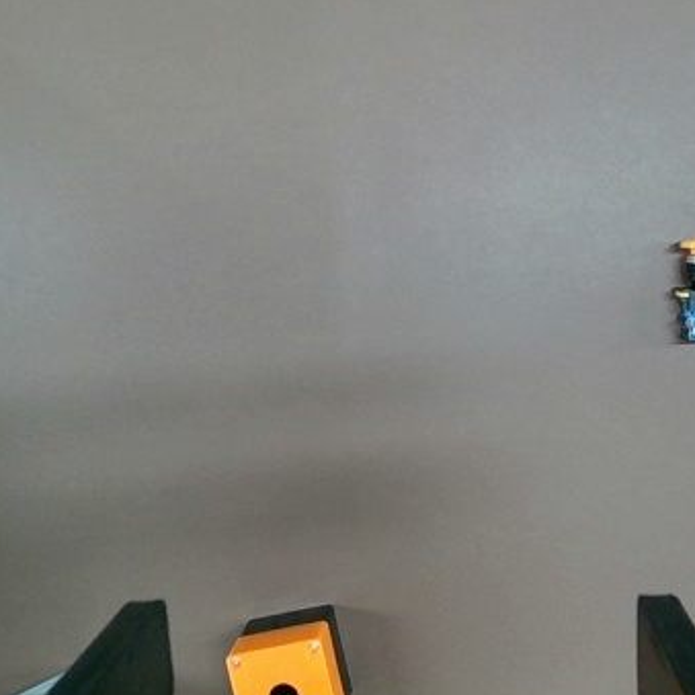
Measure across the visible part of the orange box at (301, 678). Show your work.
Actual size ≈ 8.1 cm
Endpoints: (234, 693), (344, 669)
Apparent size = √((344 − 234)² + (693 − 669)²) = 113 px
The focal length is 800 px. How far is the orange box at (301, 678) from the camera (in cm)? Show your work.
Distance = focal length × actual size / apparent size = 800 × 8.1 / 113 = 57.3 cm
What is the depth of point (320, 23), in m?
0.606
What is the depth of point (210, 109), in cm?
61.0
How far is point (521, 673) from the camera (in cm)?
63.9
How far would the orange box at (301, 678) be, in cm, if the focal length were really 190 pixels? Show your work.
Distance = focal length × actual size / apparent size = 190 × 8.1 / 113 = 13.6 cm
